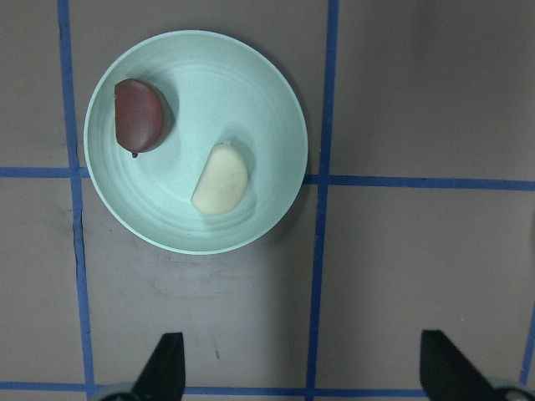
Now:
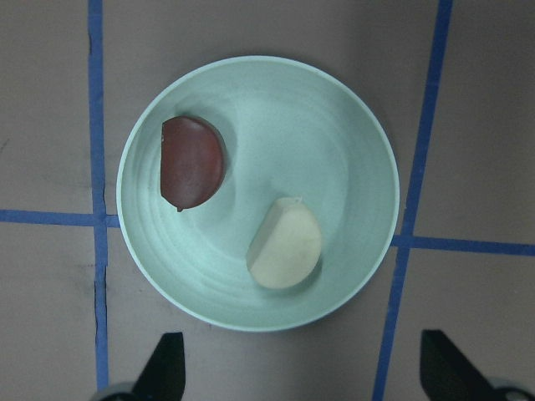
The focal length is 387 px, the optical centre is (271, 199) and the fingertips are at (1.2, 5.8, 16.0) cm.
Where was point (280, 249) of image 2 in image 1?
[213, 181]
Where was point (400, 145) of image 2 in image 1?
[311, 101]
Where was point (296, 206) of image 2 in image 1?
[224, 147]
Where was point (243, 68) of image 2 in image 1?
[177, 41]
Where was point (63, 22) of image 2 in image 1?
[39, 14]
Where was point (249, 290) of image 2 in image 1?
[198, 224]
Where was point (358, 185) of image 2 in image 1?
[278, 133]
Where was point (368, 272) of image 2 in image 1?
[290, 201]
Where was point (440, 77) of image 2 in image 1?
[337, 42]
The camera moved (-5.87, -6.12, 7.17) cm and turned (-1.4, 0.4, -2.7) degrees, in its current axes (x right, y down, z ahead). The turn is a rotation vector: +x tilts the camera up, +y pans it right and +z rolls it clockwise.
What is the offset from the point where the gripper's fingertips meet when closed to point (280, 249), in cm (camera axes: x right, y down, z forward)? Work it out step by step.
Same point in image 1: (213, 181)
Lens distortion: small
With the camera's turn undone = (213, 181) rotated by (1.4, -0.4, 2.7) degrees = (211, 169)
Disparity in y = 169 − 249 = -80 px
Pixels from centre = 169 − 199 = -30 px
Depth = (focal length × move down − pixels from centre × move ahead) ÷ disparity = (387 × (-6.12) − (-30) × 7.17) ÷ (-80) = (-2368.44 − (-215.1)) ÷ (-80) = -2153.34 ÷ (-80) = 26.9 cm
Right of the camera = (x − centre x) × depth ÷ focal length = (280 − 271) × 26.9 ÷ 387 = 0.6 cm
Down from the camera = (y − centre y) × depth ÷ focal length = (249 − 199) × 26.9 ÷ 387 = 3.5 cm
From the fingertips = (right, down, depth) − fingertips = (0.6, 3.5, 26.9) − (1.2, 5.8, 16.0) = (-0.6, -2.3, 10.9) cm
Would closing now pinch that exact spot? no
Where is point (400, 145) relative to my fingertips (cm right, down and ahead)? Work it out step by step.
Same point in image 1: (311, 101)
Lens distortion: small
With the camera's turn undone = (311, 101) rotated by (1.4, -0.4, 2.7) degrees = (313, 93)
Disparity in x = 313 − 400 = -87 px
Pixels from centre = 313 − 271 = 42 px
Depth = (focal length × move right − pixels from centre × move ahead) ÷ disparity = (387 × (-5.87) − 42 × 7.17) ÷ (-87) = (-2271.69 − 301.14) ÷ (-87) = -2572.83 ÷ (-87) = 29.6 cm
Right of the camera = (x − centre x) × depth ÷ focal length = (400 − 271) × 29.6 ÷ 387 = 9.9 cm
Down from the camera = (y − centre y) × depth ÷ focal length = (145 − 199) × 29.6 ÷ 387 = -4.1 cm
From the fingertips = (right, down, depth) − fingertips = (9.9, -4.1, 29.6) − (1.2, 5.8, 16.0) = (8.7, -9.9, 13.6) cm
Would closing now pinch that exact spot? no
